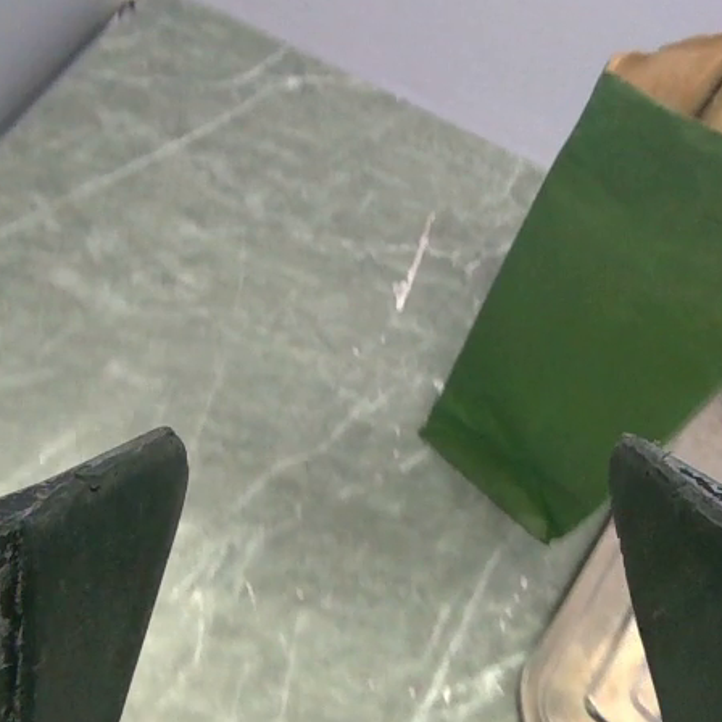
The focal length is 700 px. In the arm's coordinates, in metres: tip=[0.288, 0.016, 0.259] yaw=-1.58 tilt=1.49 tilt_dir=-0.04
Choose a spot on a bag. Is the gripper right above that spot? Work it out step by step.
Bag: at (682, 245)
Where the gripper would land: (224, 657)
Error right in the picture ≈ 0.120 m
Error up in the picture ≈ 0.117 m
Picture right, in the arm's axes = (cos(yaw), sin(yaw)) = (cos(-1.58), sin(-1.58)) = (-0.009, -1.000)
Picture up, in the arm's axes = (-sin(yaw), cos(yaw)) = (1.000, -0.009)
Move = error right × picture right + error up × picture up = 0.120 × (-0.009, -1.000) + 0.117 × (1.000, -0.009) = (0.116, -0.121) m
New position = tip + move = (0.288, 0.016) + (0.116, -0.121) = (0.404, -0.105) m
Distance to move = √(0.116² + (-0.121)²) = 0.168 m
Lined up (within 0.02 m)? 0.168 ≥ 0.02, so no
